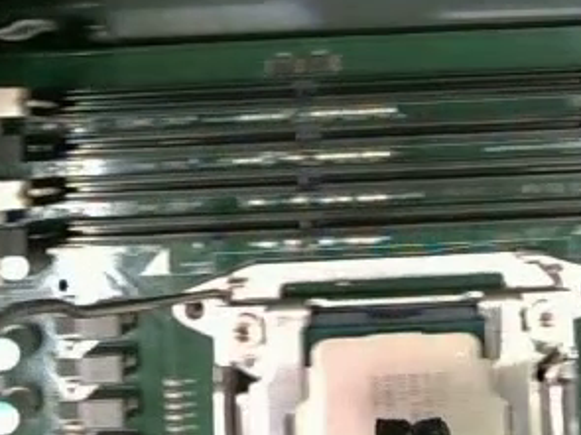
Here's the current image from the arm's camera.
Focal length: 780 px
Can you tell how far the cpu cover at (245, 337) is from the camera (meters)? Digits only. 0.19
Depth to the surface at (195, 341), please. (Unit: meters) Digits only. 0.19
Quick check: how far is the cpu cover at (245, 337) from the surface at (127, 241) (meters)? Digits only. 0.04
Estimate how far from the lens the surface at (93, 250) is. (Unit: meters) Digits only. 0.19
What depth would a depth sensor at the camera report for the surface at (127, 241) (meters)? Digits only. 0.19
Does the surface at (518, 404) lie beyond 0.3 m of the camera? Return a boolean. False
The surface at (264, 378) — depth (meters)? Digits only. 0.19
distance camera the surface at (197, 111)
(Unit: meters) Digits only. 0.19
